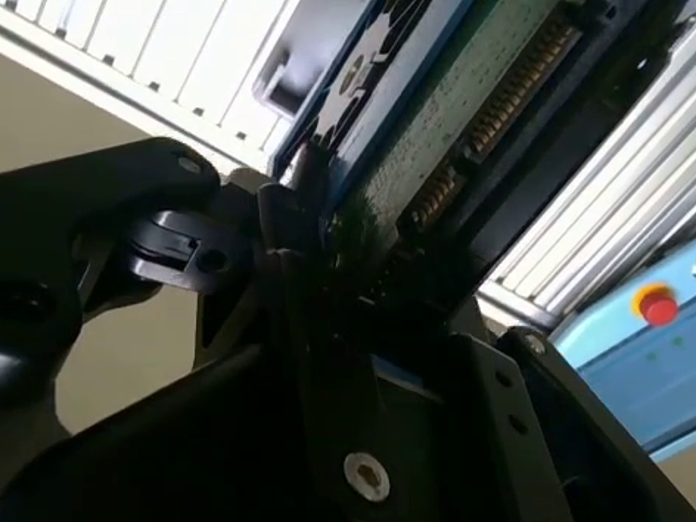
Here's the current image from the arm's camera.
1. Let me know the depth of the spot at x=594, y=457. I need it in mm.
The spot at x=594, y=457 sits about 103 millimeters away.
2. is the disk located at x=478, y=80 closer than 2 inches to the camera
nope
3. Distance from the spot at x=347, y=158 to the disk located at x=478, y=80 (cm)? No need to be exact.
Looks like 4 centimeters.
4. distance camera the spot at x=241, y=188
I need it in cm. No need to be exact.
The camera is 13 centimeters from the spot at x=241, y=188.
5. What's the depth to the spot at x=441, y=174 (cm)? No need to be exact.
Estimated at 10 centimeters.
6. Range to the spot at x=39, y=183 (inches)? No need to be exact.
That's 3 inches.
